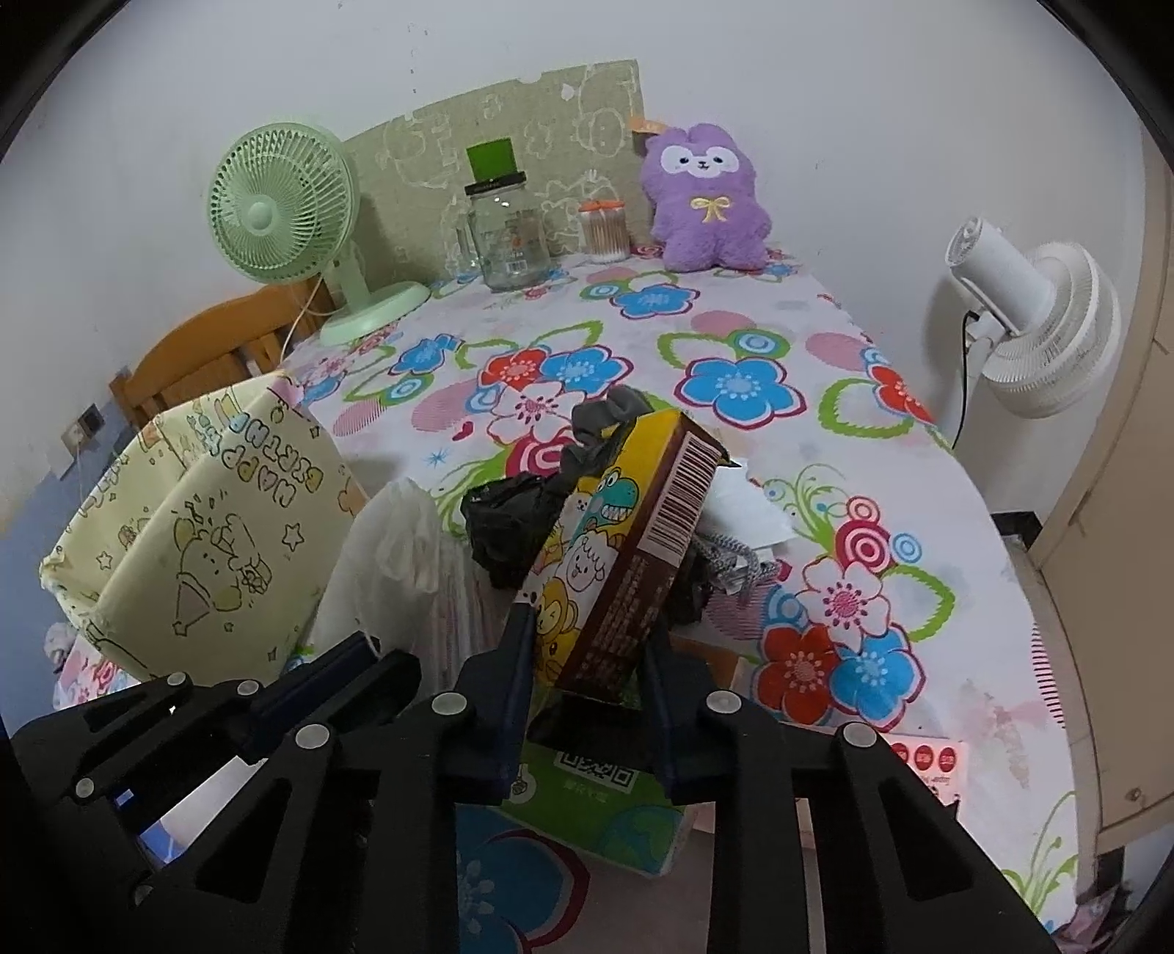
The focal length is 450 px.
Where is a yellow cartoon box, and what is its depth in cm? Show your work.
Pixel: (596, 584)
Edge pixels: (552, 686), (675, 410)
Size in pixels = sqrt((675 - 552)^2 + (686 - 410)^2) = 302 px
Physical size: about 7.0 cm
Distance = focal length * physical size / size in pixels = 450 * 7.0 / 302 = 10.4 cm
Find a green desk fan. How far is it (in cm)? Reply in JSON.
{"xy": [283, 197], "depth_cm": 32.3}
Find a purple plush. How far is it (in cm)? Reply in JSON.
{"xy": [698, 180], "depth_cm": 38.8}
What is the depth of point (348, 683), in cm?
11.0
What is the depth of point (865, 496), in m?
0.184
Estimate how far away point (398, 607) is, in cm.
13.1
